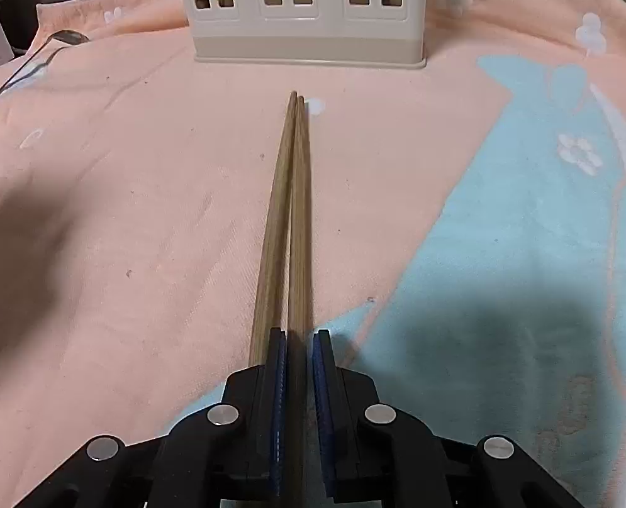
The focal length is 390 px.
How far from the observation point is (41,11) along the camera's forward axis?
38.7 cm

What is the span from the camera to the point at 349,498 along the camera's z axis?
0.224ft

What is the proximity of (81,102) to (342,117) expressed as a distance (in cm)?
22.5

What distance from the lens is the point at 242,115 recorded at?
226 millimetres

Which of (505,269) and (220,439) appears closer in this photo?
(220,439)

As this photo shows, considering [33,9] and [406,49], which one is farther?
[33,9]

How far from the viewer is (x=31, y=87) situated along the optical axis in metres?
0.300

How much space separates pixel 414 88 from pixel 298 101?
0.079 meters

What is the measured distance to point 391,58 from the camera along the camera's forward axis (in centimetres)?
25.3

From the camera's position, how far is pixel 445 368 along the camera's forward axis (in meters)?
0.122

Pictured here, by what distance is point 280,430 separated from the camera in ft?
0.263

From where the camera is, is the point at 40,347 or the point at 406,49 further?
the point at 406,49

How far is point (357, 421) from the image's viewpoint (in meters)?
0.079

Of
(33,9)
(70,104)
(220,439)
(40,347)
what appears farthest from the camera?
(33,9)

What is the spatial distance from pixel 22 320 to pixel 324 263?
0.470 feet

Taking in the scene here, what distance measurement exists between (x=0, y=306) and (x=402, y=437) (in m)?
0.192

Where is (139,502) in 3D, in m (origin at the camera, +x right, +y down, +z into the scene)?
(-0.035, 0.052, 0.063)

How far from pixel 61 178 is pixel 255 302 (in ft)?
0.542

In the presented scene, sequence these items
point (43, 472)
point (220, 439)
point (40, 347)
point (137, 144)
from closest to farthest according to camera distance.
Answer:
point (220, 439) < point (43, 472) < point (40, 347) < point (137, 144)

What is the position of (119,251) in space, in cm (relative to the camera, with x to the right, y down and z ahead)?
(-9.0, -0.1, 16.5)

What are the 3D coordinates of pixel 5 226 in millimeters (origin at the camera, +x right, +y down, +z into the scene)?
(-190, -16, 184)

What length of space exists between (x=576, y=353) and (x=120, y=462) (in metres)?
0.148

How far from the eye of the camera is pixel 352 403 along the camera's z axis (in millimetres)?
89
